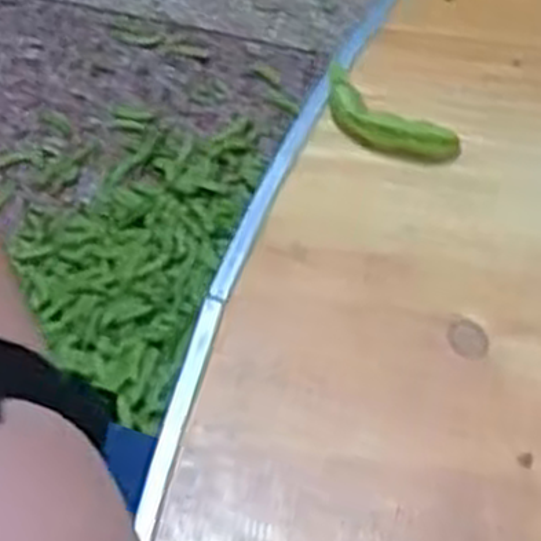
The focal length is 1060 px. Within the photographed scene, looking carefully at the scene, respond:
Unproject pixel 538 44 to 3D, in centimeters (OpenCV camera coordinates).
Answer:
(10.0, -8.4, 38.1)

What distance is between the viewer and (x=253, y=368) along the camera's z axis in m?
0.323

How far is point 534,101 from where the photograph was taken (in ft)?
1.213

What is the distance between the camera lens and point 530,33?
0.383 meters

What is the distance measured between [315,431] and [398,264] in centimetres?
6.0

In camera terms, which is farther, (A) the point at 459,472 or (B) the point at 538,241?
(B) the point at 538,241

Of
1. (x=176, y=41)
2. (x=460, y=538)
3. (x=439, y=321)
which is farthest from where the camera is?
(x=176, y=41)

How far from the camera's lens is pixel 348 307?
333 mm

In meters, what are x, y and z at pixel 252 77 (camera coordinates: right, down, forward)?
(-0.022, -0.230, 1.255)

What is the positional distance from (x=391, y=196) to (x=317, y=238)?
0.030 metres

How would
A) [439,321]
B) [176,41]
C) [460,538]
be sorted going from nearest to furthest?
1. [460,538]
2. [439,321]
3. [176,41]

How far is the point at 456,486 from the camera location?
305 mm

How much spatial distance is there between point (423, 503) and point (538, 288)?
0.254 feet

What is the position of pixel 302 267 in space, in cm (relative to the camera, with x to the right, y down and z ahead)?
(1.0, -0.1, 33.9)

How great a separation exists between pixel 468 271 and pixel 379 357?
1.60 inches

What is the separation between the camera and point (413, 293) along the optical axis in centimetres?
33.4

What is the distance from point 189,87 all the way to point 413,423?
3.212 ft

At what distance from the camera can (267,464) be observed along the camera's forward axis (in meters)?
0.310

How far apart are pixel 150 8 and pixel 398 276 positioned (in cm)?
103.2

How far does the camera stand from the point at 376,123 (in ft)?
1.171

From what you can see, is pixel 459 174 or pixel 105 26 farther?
pixel 105 26

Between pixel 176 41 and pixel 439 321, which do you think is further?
pixel 176 41

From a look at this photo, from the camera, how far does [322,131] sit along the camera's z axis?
361 mm
